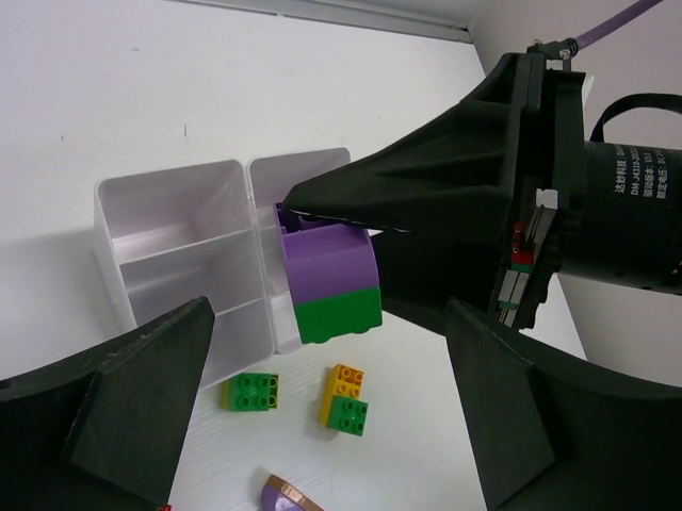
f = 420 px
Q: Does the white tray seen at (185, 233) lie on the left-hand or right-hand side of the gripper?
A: Left.
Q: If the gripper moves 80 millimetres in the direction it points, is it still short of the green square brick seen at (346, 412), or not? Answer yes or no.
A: No.
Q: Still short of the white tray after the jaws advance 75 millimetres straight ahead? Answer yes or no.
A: Yes.
